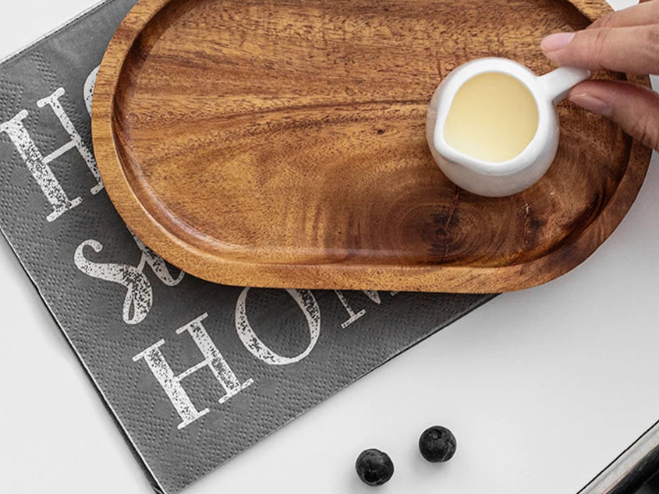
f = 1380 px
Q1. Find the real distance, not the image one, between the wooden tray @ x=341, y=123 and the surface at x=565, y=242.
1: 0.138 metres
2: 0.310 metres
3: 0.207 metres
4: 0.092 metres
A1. 4

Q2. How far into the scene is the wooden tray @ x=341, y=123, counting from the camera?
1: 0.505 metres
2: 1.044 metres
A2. 1

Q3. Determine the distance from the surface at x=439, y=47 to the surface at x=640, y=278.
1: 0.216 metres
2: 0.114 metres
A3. 2

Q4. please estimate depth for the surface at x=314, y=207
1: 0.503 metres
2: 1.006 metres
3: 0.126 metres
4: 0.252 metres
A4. 1

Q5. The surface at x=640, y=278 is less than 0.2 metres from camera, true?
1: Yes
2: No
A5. 2

